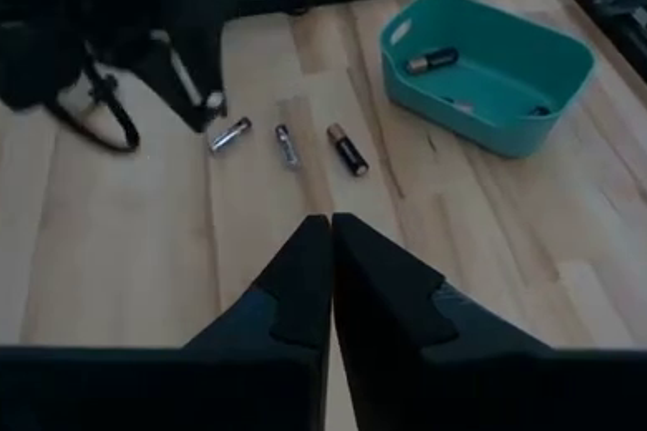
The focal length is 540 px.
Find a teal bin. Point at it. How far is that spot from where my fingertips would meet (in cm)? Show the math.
Where the fingertips would meet: pixel (323, 234), depth ≈ 10.9 cm
Teal bin: pixel (478, 73), depth ≈ 48.8 cm
Ahead = object depth - fingertip depth = 48.8 - 10.9 = 37.9 cm
Right of the fingertips ≈ 17.7 cm
Down from the fingertips ≈ -8.1 cm
Total distance = sqrt(ahead^2 + right^2 + down^2) = sqrt(37.9^2 + 17.7^2 + (-8.1)^2) = 42.6 cm
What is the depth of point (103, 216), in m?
0.424
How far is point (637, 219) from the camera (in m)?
0.386
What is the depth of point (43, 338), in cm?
36.2
